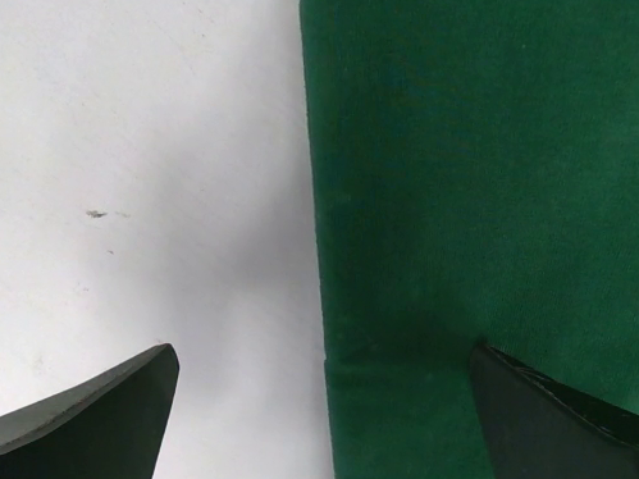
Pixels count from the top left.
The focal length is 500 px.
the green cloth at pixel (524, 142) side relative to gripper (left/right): right
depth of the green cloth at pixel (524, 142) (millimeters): 116
